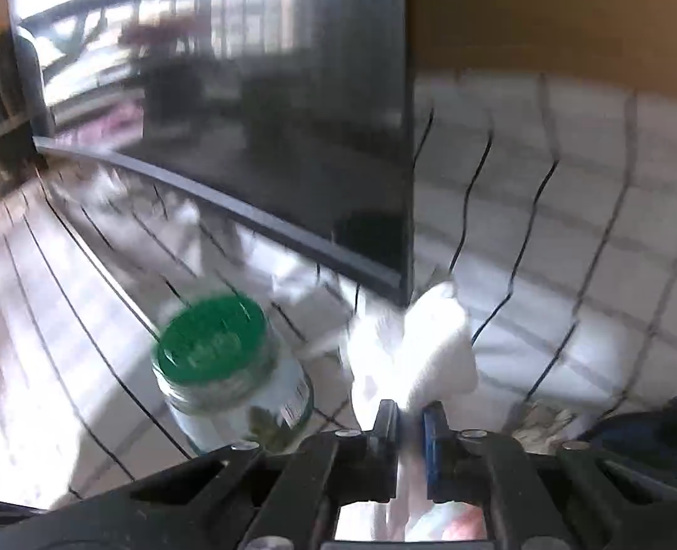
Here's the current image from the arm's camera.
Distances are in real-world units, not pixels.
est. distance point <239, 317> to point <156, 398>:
0.10 m
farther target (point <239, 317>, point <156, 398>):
point <156, 398>
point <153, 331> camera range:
0.31 m
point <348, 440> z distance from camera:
0.09 m
